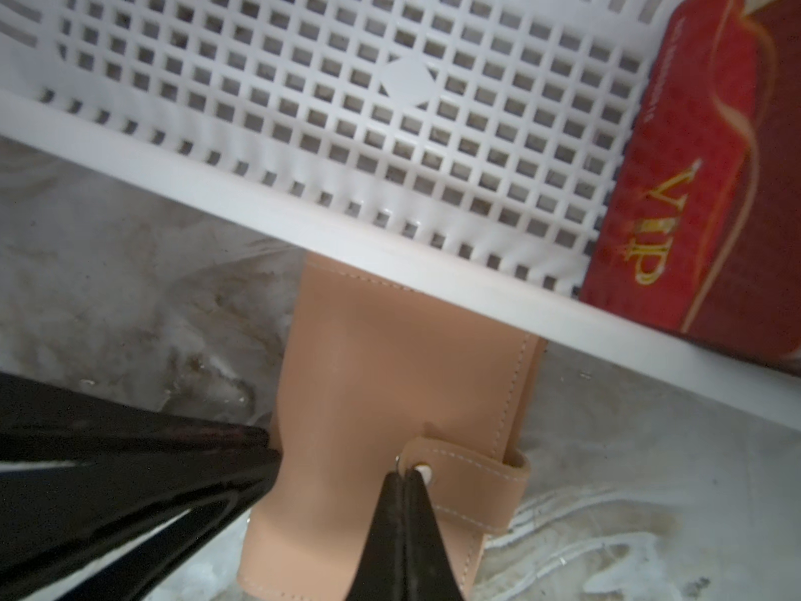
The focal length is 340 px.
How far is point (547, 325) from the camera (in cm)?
7.1
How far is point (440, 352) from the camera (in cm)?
9.8
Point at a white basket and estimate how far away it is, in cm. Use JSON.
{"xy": [190, 167], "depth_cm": 7.2}
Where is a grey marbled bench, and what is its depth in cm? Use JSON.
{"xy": [86, 291], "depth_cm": 11.7}
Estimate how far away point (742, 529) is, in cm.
11.6
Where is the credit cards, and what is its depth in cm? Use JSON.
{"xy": [741, 208], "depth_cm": 6.8}
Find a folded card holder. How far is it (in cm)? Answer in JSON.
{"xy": [388, 374], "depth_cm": 10.0}
